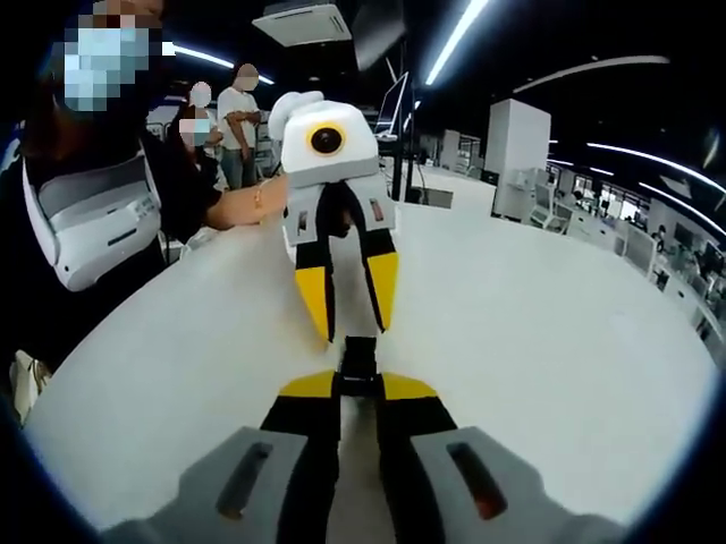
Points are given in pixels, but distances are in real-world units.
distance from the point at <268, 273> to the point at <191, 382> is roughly 14.8 cm
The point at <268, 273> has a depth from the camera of 24.3 cm.
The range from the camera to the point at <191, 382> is 11.3 cm.
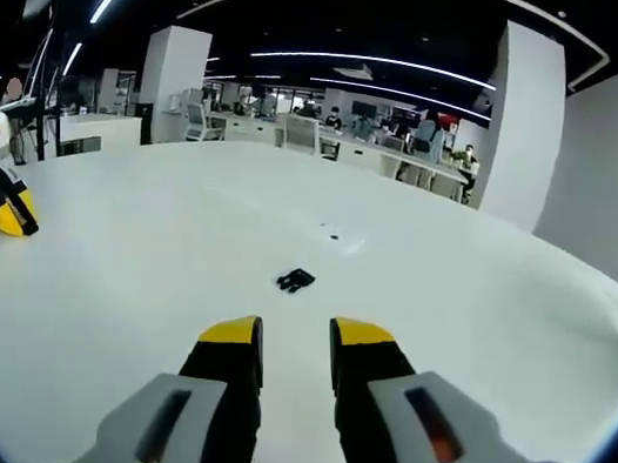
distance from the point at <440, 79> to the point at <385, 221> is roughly 505.3 cm
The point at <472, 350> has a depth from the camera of 16.9 cm.
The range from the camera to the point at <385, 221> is 43.0 cm.
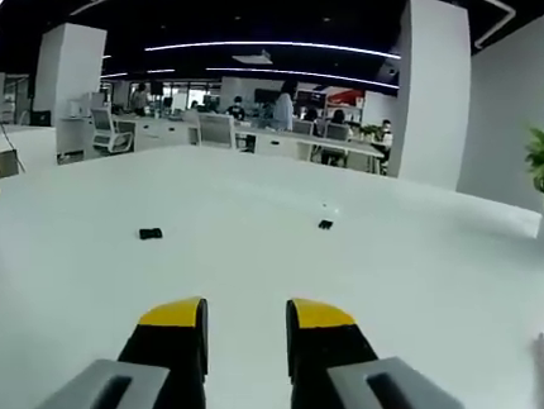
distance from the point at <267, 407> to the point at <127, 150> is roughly 348.5 cm
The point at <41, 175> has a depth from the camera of 47.9 cm.
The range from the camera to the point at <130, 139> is 300.0 cm.
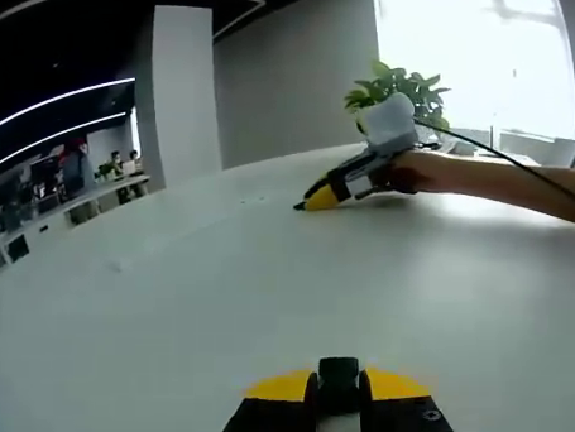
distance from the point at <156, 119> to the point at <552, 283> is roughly 284.7 cm
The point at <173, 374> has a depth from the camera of 13.4 cm.
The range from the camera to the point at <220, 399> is 11.6 cm.
